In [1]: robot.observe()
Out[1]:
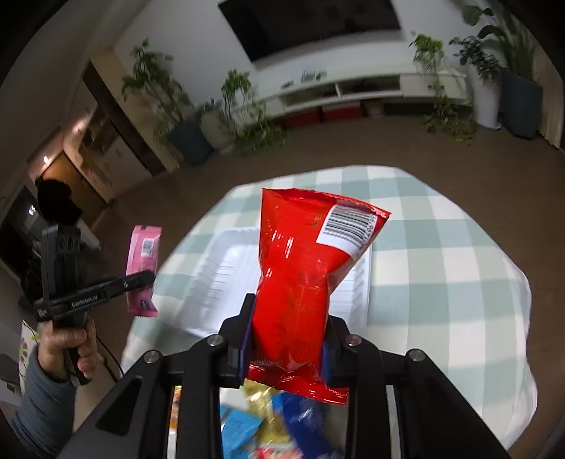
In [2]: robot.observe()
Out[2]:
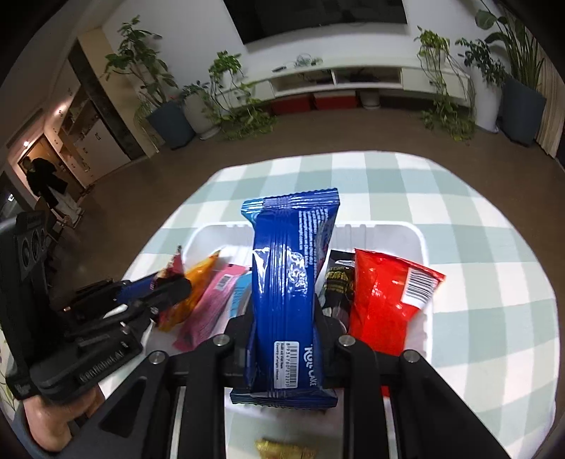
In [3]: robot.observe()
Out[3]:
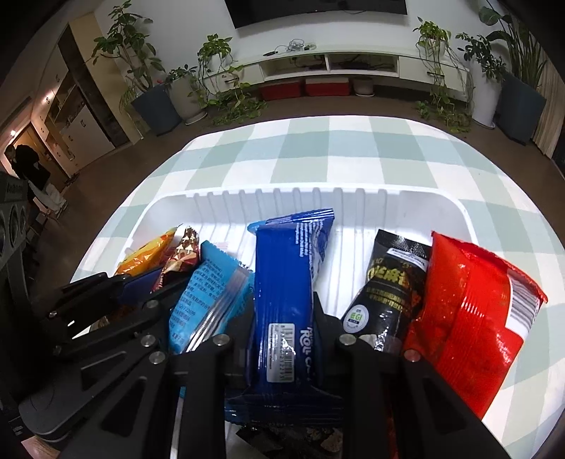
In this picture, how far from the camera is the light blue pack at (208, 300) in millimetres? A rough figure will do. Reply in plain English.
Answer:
Somewhere near 99 mm.
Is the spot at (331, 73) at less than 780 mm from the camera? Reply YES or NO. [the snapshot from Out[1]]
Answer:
NO
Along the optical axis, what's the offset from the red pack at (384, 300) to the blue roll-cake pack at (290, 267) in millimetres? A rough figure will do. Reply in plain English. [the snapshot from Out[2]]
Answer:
Around -41 mm, I think.
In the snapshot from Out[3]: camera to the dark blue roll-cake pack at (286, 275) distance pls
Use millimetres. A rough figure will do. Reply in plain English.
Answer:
Close to 93 mm.
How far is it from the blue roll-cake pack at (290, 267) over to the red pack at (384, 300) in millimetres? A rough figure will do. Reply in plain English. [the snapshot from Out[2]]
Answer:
Roughly 82 mm.
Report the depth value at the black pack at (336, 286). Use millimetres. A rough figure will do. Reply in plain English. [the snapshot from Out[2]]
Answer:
Roughly 166 mm from the viewpoint.
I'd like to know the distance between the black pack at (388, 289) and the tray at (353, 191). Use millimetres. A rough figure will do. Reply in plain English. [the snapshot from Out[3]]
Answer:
~69 mm
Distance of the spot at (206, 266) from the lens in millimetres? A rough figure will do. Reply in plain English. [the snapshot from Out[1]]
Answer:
The camera is 364 mm from the spot at (206, 266).
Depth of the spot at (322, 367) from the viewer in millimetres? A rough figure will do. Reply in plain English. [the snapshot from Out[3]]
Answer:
It's 66 mm away.
